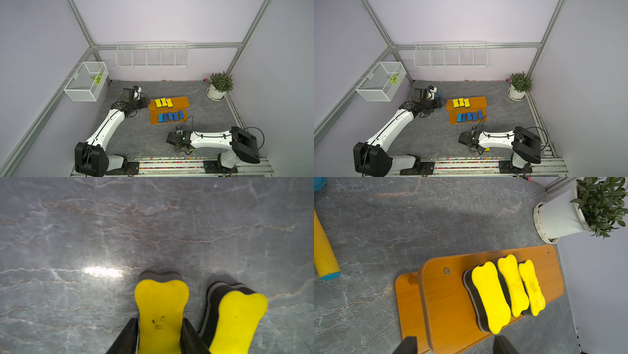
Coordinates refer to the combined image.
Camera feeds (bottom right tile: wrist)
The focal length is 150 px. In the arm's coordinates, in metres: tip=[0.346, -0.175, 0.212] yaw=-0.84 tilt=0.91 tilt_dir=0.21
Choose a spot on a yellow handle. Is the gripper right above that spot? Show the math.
Yellow handle: at (319, 240)
Going straight down, the gripper lands at: (391, 320)
Offset right in the picture ≈ -0.111 m
Offset up in the picture ≈ 0.104 m
Picture right, in the arm's axes = (cos(yaw), sin(yaw)) = (cos(-0.84), sin(-0.84)) = (0.667, -0.745)
Picture up, in the arm's axes = (-sin(yaw), cos(yaw)) = (0.745, 0.667)
Move = offset right × picture right + offset up × picture up = -0.111 × (0.667, -0.745) + 0.104 × (0.745, 0.667) = (0.003, 0.152) m
Goal = tip + move = (0.346, -0.175) + (0.003, 0.152) = (0.349, -0.023) m
Distance to move = √(0.003² + 0.152²) = 0.152 m
Lined up (within 0.02 m)? 0.152 ≥ 0.02, so no
